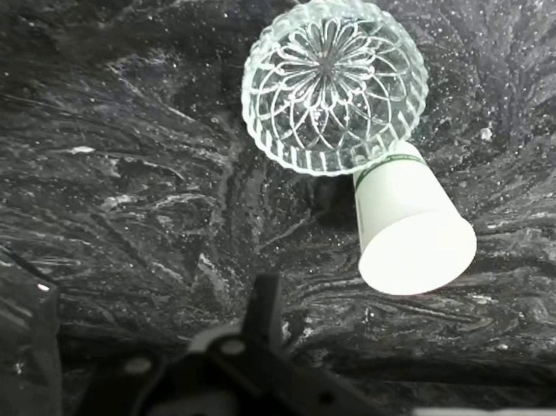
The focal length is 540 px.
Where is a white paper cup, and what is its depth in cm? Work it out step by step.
Location: (414, 230)
Endpoints: (361, 257), (447, 196)
Apparent span = √((447 − 361)² + (257 − 196)²) = 105 px
Physical span ≈ 7.9 cm
Distance from the camera = focal length × physical span / apparent span = 540 × 7.9 / 105 = 40.6 cm
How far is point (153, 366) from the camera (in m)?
0.11
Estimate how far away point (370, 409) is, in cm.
8.8
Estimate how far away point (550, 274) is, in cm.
63.9
